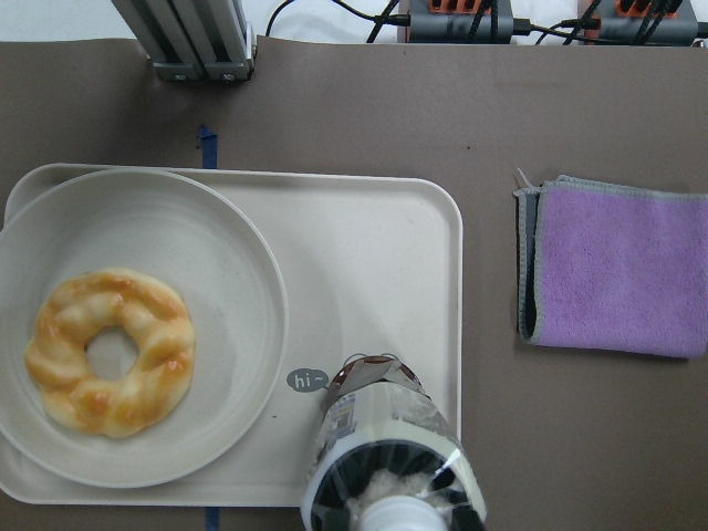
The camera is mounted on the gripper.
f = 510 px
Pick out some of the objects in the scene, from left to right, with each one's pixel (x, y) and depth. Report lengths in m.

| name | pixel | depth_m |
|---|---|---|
| bread ring | [159, 322] | 0.317 |
| white plate | [173, 228] | 0.347 |
| white tray | [367, 264] | 0.360 |
| plastic bottle | [386, 458] | 0.190 |
| purple cloth | [618, 268] | 0.360 |

